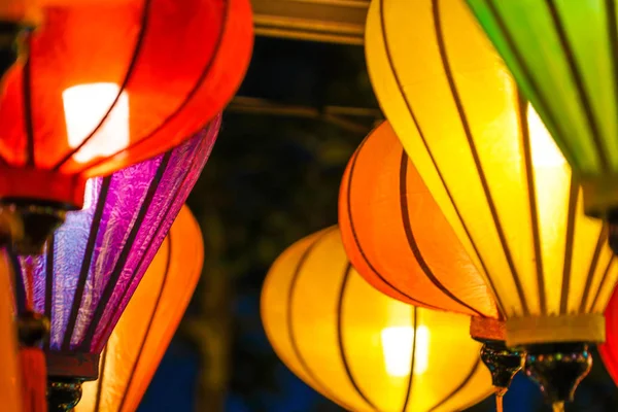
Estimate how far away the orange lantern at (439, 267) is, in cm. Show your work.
Opposite edges: (349, 158), (502, 411)
Real size: about 40.7 cm
Apparent size = sqrt((502 - 349)^2 + (411 - 158)^2) = 296 px
Focal length: about 1620 px
Distance from the camera = focal length * real size / apparent size = 1620 * 40.7 / 296 = 222.8 cm
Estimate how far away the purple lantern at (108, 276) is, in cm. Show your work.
Opposite edges: (215, 117), (65, 411)
Real size: about 41.4 cm
Apparent size = sqrt((215 - 65)^2 + (411 - 117)^2) = 330 px
Distance from the camera = focal length * real size / apparent size = 1620 * 41.4 / 330 = 203.2 cm
